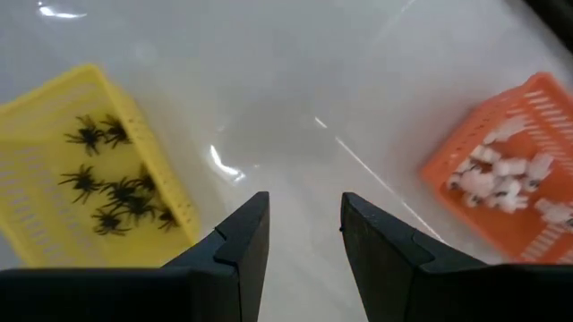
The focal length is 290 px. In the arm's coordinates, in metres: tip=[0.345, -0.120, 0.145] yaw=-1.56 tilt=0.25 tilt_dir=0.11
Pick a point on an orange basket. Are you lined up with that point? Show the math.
Orange basket: pixel (510, 170)
Going straight down, the gripper lands at: (301, 162)
Error right in the picture ≈ 0.177 m
Error up in the picture ≈ -0.004 m
Picture right, in the arm's axes = (cos(yaw), sin(yaw)) = (cos(-1.56), sin(-1.56)) = (0.011, -1.000)
Picture up, in the arm's axes = (-sin(yaw), cos(yaw)) = (1.000, 0.011)
Move = error right × picture right + error up × picture up = 0.177 × (0.011, -1.000) + (-0.004) × (1.000, 0.011) = (-0.002, -0.177) m
Target = tip + move = (0.345, -0.120) + (-0.002, -0.177) = (0.343, -0.297) m
Length of the move = √((-0.002)² + (-0.177)²) = 0.177 m
Lined up (within 0.02 m)? 0.177 ≥ 0.02, so no
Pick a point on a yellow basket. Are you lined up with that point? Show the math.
Yellow basket: pixel (81, 161)
Going straight down, the gripper lands at: (301, 162)
Error right in the picture ≈ -0.185 m
Error up in the picture ≈ 0.001 m
Picture right, in the arm's axes = (cos(yaw), sin(yaw)) = (cos(-1.56), sin(-1.56)) = (0.011, -1.000)
Picture up, in the arm's axes = (-sin(yaw), cos(yaw)) = (1.000, 0.011)
Move = error right × picture right + error up × picture up = -0.185 × (0.011, -1.000) + 0.001 × (1.000, 0.011) = (-0.001, 0.185) m
Target = tip + move = (0.345, -0.120) + (-0.001, 0.185) = (0.344, 0.065) m
Length of the move = √((-0.001)² + 0.185²) = 0.185 m
Lined up (within 0.02 m)? 0.185 ≥ 0.02, so no
